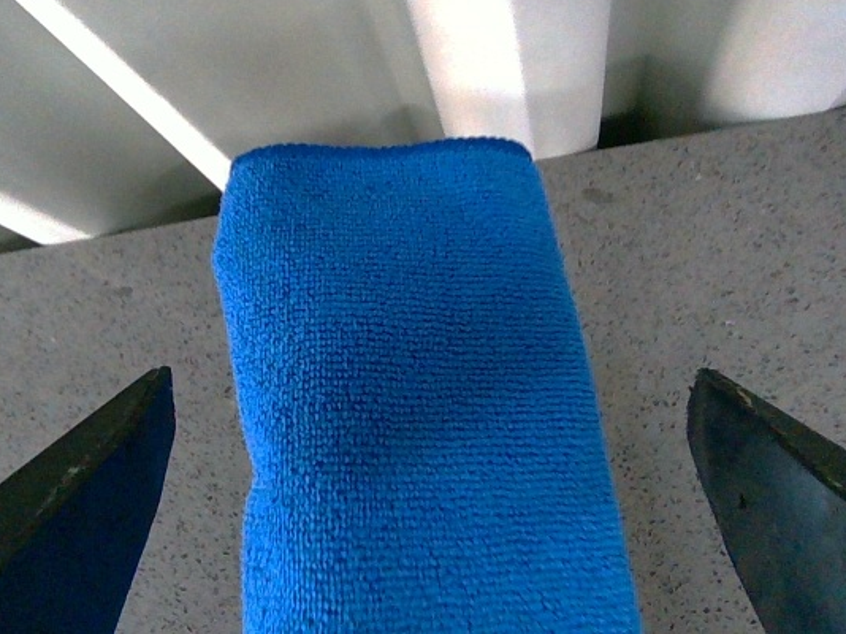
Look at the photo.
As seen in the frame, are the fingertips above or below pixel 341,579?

above

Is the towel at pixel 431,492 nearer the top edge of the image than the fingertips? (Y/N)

N

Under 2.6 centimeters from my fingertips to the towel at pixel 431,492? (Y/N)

N

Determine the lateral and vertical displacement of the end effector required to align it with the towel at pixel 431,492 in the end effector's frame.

right by 0.7 centimeters / down by 5.5 centimeters

